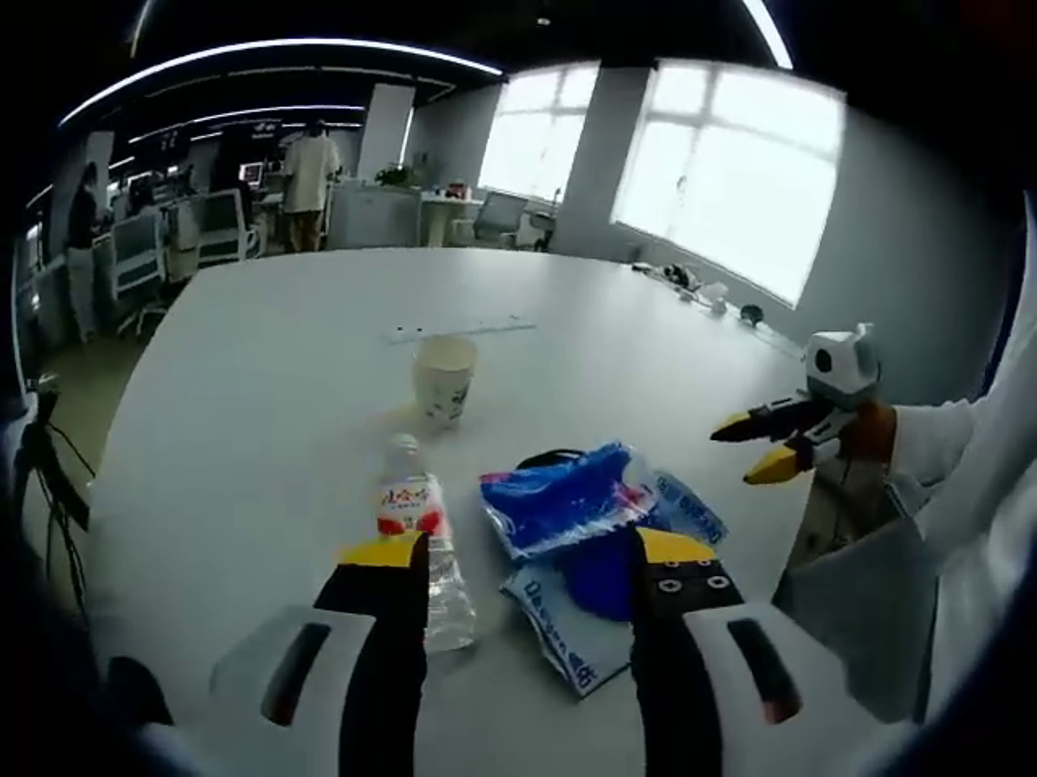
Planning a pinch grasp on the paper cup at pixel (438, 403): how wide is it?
55 mm or so.
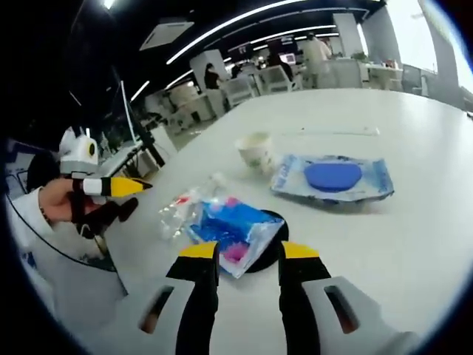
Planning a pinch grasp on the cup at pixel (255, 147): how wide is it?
60 mm or so.
